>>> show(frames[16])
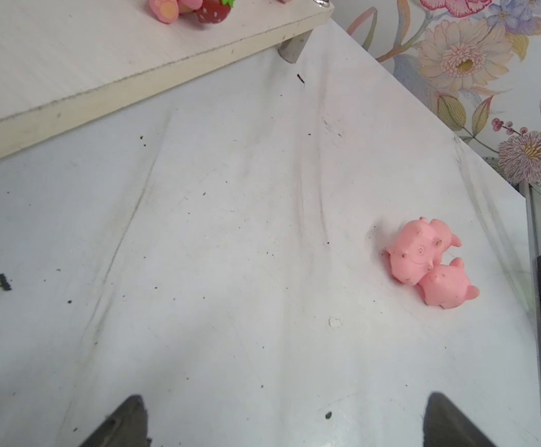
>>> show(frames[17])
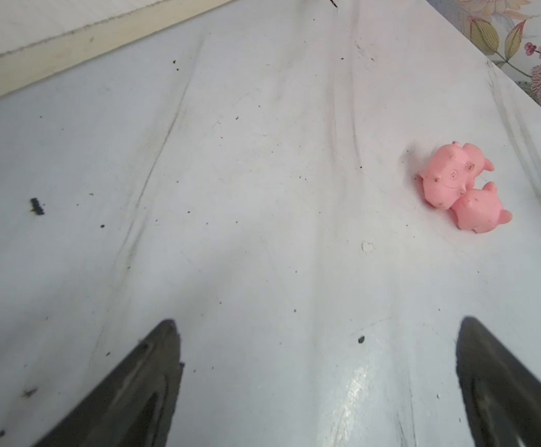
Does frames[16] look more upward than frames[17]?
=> Yes.
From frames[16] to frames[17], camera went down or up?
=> Down.
